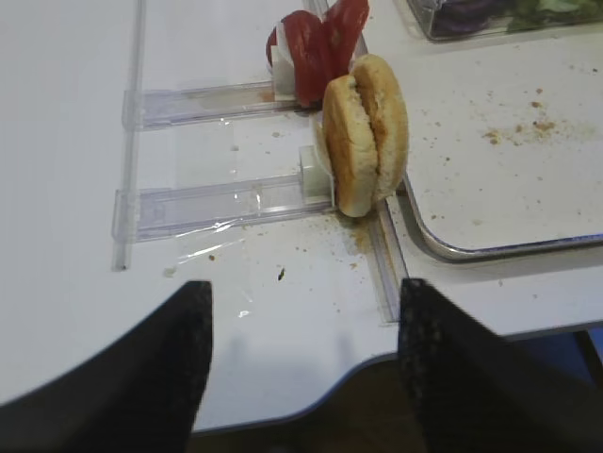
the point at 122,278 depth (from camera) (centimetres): 30
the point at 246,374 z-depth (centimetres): 27
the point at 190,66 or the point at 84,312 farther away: point at 190,66
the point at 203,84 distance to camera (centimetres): 40
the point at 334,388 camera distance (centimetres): 26
